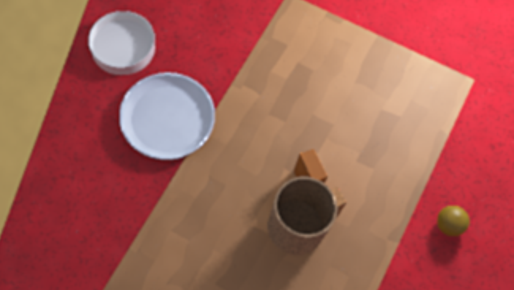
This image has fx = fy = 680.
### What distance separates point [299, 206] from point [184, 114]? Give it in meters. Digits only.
0.221

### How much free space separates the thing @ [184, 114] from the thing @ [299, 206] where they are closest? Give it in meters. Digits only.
0.138

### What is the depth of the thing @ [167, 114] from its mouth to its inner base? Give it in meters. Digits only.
0.014

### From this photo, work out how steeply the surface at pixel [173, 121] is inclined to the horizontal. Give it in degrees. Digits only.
0

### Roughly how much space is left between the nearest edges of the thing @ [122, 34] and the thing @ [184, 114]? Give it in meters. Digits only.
0.026

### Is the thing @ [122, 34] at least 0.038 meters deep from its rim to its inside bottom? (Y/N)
N.

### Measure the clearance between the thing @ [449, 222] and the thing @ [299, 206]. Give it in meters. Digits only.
0.156

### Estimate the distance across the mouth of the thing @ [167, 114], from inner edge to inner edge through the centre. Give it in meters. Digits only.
0.136

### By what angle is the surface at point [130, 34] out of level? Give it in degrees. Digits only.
0

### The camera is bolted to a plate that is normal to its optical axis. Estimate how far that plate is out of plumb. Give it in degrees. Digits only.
66

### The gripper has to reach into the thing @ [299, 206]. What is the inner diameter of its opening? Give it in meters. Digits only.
0.076

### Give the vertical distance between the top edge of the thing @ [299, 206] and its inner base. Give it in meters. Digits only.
0.090

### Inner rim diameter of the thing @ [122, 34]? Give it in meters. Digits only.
0.099

